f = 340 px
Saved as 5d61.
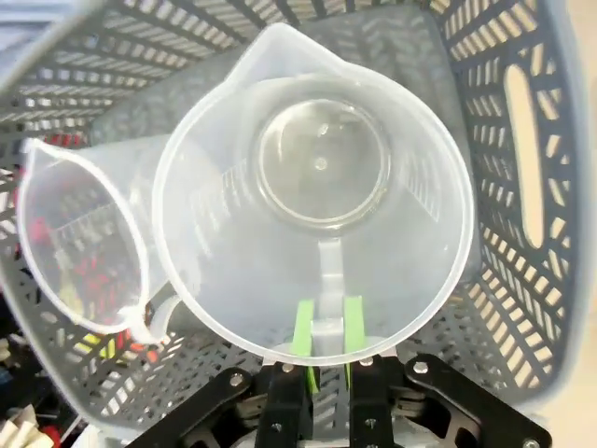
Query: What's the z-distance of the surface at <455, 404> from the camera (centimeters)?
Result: about 7.9 centimeters
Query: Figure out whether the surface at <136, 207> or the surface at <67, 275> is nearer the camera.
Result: the surface at <136, 207>
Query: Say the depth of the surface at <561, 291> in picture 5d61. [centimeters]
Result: about 11.3 centimeters
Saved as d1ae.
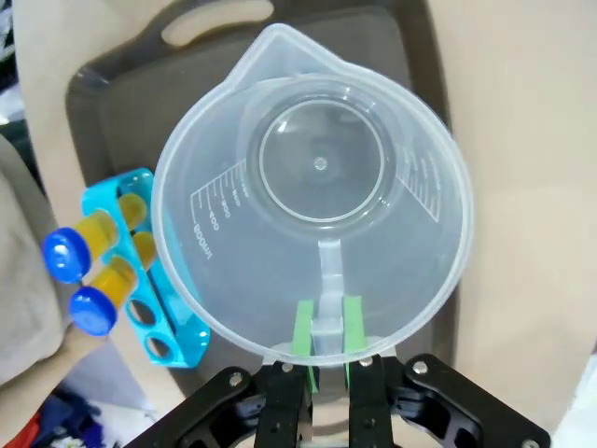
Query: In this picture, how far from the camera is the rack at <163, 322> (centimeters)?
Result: about 24.8 centimeters
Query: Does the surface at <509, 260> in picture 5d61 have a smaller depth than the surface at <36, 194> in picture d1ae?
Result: yes
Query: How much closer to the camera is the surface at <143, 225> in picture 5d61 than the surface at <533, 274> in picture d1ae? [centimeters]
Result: 13.2 centimeters
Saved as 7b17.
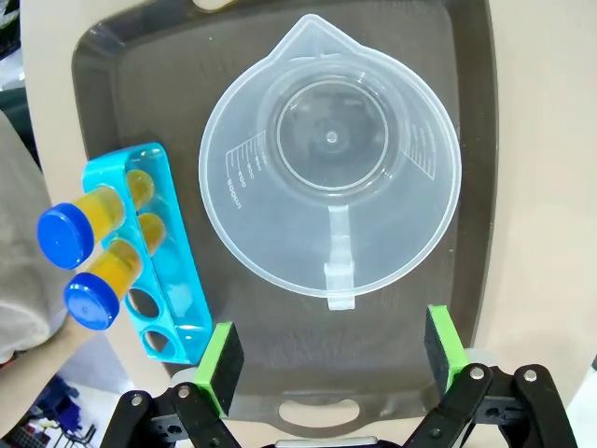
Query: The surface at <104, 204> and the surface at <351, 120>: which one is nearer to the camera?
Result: the surface at <104, 204>
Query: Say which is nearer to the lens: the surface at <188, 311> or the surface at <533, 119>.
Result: the surface at <533, 119>
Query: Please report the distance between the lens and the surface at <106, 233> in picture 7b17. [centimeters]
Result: about 17.8 centimeters
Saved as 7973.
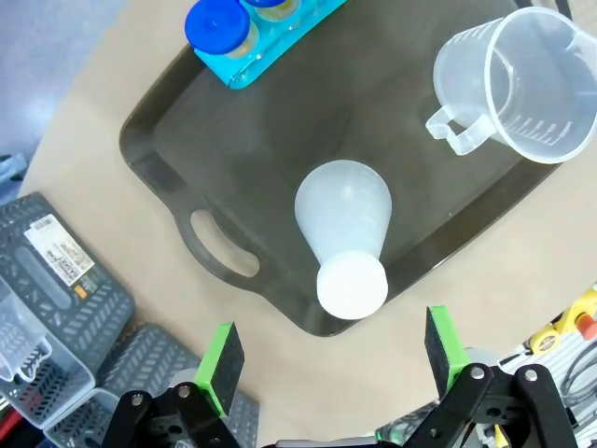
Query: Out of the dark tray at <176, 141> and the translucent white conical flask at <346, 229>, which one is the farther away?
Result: the dark tray
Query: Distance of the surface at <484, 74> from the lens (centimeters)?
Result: about 14.9 centimeters
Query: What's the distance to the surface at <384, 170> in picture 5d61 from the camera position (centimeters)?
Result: about 19.7 centimeters
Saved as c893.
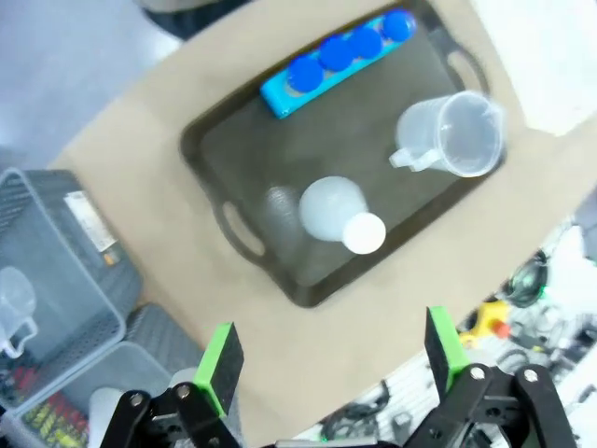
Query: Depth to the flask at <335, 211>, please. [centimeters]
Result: about 35.1 centimeters
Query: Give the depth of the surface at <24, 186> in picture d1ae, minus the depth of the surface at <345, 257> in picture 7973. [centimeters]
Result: 16.3 centimeters
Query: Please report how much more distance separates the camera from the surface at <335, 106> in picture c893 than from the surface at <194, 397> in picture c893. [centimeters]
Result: about 32.3 centimeters
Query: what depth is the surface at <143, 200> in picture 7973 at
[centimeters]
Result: about 32.3 centimeters
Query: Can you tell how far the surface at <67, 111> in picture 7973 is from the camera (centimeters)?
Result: about 28.8 centimeters
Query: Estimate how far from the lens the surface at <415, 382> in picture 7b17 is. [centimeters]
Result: about 31.1 centimeters
